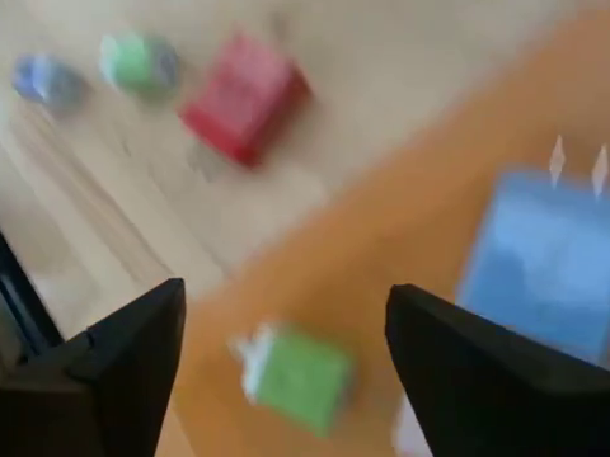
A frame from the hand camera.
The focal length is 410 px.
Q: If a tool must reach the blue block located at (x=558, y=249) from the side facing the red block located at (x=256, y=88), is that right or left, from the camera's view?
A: left
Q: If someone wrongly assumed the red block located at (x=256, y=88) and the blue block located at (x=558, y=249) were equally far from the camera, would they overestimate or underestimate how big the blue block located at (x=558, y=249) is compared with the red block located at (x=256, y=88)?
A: overestimate
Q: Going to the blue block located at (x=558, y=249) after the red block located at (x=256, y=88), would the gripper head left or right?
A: right
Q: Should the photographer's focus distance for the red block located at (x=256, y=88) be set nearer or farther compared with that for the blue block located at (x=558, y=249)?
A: farther
